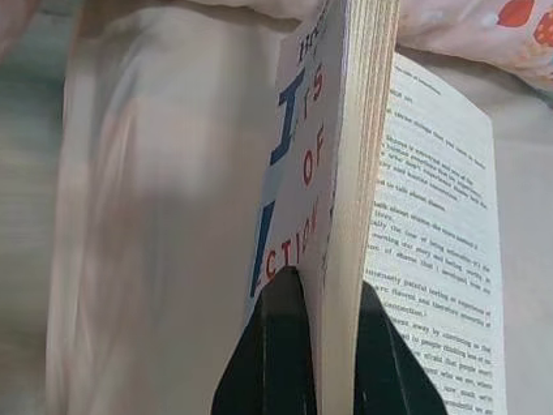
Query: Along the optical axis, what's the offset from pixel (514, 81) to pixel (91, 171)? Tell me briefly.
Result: Looks like -0.145 m.
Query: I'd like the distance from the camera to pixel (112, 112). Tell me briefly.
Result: About 0.335 m.
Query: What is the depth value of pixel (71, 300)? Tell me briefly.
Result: Around 0.357 m.
